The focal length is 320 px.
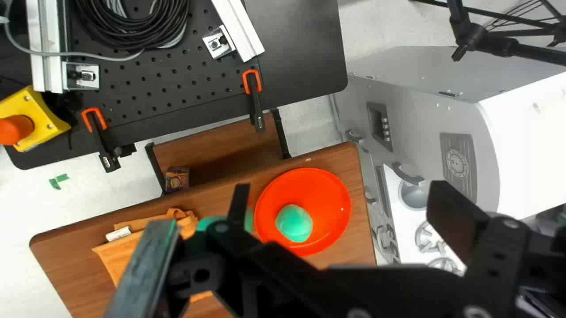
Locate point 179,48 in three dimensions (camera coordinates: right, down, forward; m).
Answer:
(-0.168, -0.180, 0.522)

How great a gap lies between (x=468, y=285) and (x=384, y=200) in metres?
1.03

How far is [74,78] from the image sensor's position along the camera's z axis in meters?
0.49

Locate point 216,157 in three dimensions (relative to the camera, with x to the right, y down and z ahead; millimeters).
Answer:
(-235, -9, 1131)

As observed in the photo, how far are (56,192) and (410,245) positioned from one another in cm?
132.8

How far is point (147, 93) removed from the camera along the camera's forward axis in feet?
1.76

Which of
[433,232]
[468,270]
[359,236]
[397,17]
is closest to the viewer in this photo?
[468,270]

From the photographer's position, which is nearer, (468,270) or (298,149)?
(468,270)

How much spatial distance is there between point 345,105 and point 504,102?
0.66 m

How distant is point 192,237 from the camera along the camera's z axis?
0.12 meters

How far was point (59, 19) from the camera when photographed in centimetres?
45.3

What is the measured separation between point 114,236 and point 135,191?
0.84 m

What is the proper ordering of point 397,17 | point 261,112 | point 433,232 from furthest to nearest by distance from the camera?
point 397,17 → point 433,232 → point 261,112

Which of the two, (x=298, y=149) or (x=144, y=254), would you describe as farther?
(x=298, y=149)

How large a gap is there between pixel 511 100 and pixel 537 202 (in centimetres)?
18.5

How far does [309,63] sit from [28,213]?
1.32 metres

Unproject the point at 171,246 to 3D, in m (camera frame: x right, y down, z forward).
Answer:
(-0.035, 0.027, 0.102)

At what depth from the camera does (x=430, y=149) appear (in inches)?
26.69

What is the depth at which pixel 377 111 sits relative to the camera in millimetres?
877

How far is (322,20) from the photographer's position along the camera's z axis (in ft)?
1.78

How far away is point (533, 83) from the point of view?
50.2cm

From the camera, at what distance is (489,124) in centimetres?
49.7
